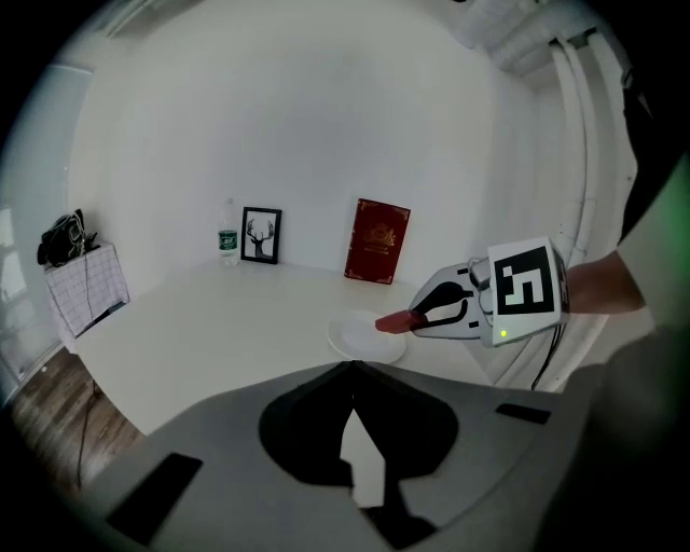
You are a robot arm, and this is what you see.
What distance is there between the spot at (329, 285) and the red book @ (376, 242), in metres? 0.215 m
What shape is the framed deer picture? The framed deer picture is rectangular.
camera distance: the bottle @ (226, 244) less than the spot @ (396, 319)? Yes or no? no
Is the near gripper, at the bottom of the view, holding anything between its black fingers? No, nothing can be seen held between its black fingers.
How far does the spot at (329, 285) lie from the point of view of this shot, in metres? 0.500 m
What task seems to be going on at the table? moving a red item at the plate
